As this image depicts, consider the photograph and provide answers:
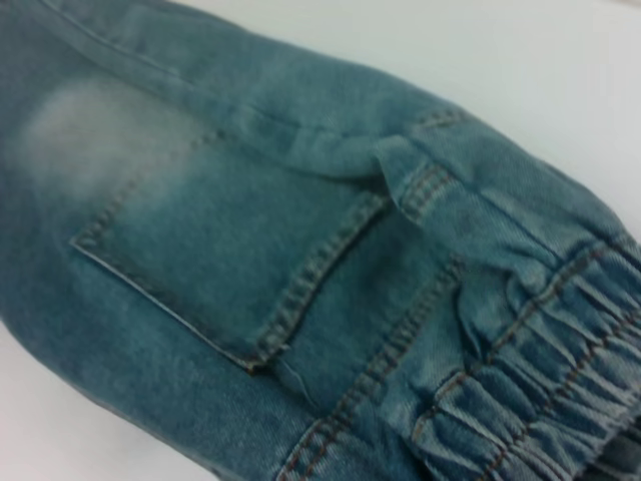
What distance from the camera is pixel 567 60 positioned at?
1.009ft

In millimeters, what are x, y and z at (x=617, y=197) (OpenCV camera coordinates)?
(125, -19, 265)

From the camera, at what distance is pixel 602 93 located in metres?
0.293

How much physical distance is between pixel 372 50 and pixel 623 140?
14.3 cm

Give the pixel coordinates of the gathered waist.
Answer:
(541, 400)

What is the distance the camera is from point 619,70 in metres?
0.297

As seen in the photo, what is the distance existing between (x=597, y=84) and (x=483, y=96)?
5.3 centimetres

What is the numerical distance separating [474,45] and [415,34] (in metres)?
0.035

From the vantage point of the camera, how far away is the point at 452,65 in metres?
0.325

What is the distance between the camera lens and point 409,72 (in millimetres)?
332

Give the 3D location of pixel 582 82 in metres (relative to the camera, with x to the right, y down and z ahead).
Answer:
(0.124, -0.078, 0.299)

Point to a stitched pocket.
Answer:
[231,251]

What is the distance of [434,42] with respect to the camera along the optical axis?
33.7 centimetres

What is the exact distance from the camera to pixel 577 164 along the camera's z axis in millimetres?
277

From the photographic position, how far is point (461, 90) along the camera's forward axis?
0.316 meters
